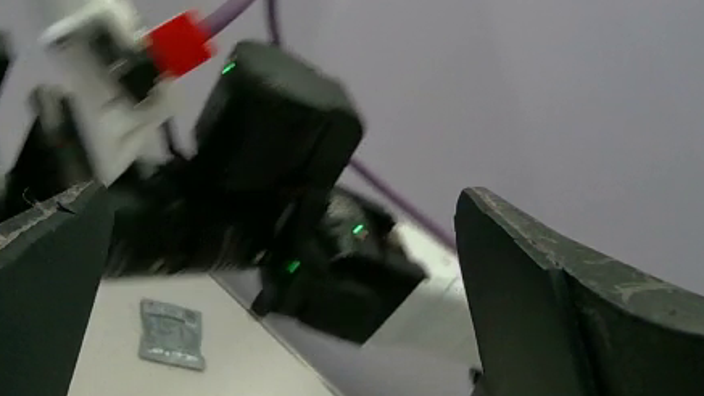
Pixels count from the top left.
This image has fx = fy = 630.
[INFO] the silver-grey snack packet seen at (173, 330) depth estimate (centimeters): 86.6
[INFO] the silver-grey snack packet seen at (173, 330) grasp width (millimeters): 80
